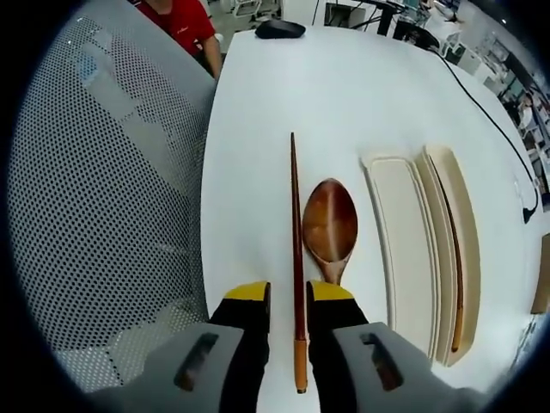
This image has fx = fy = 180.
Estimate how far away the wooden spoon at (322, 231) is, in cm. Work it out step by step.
Actual span ≈ 4.0 cm
Opposite edges: (302, 231), (357, 231)
Apparent span = 357 - 302 = 55 px
Depth = focal length × actual span / apparent span = 180 × 4.0 / 55 = 13.1 cm
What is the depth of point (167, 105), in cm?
14.3
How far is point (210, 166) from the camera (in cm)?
15.9
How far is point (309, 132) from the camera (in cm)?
16.6
